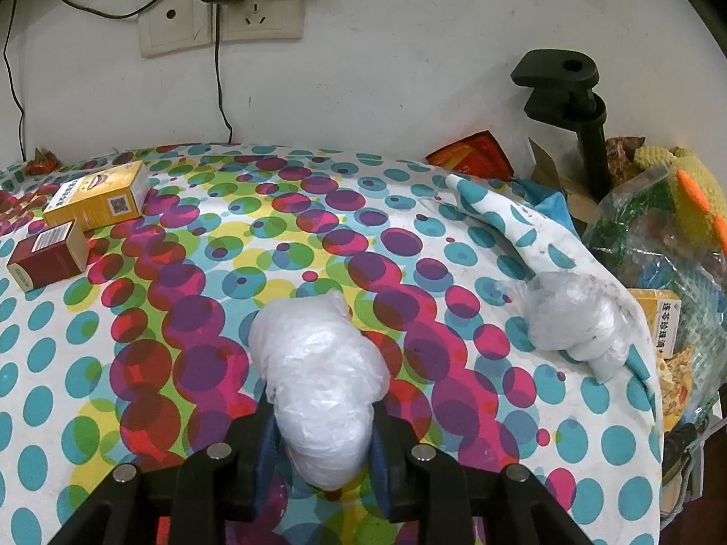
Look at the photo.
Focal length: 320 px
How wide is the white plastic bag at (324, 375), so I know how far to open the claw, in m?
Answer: Roughly 0.039 m
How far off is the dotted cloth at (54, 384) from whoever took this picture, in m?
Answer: Roughly 0.121 m
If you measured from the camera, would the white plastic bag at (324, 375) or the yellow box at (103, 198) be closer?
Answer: The white plastic bag
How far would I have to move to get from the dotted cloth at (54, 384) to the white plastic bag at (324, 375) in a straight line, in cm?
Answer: Roughly 14.7 cm
